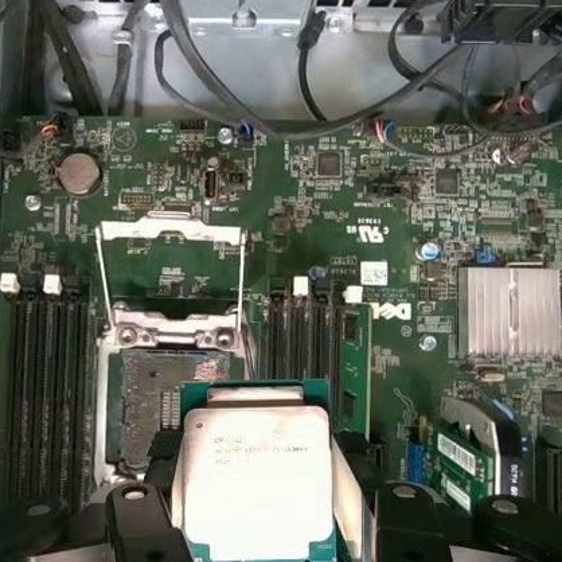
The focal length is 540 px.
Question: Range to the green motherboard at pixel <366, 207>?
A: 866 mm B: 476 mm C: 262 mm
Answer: C: 262 mm

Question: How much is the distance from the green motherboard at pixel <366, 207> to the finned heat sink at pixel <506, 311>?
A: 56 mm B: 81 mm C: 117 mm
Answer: B: 81 mm

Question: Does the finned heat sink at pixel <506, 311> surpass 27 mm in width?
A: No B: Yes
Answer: B: Yes

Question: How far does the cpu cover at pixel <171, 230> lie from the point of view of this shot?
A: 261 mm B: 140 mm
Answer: A: 261 mm

